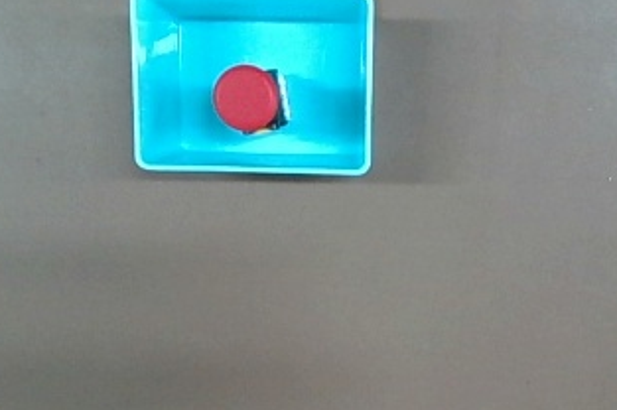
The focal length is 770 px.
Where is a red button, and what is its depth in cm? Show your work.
Pixel: (249, 97)
Opposite edges: (213, 99), (278, 99)
Span in pixels = 278 - 213 = 65 px
Physical span ~ 3.9 cm
Depth = focal length * physical span / span in pixels = 770 * 3.9 / 65 = 46.2 cm
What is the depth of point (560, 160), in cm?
53.7
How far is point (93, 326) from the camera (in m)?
0.560
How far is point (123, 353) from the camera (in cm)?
56.4
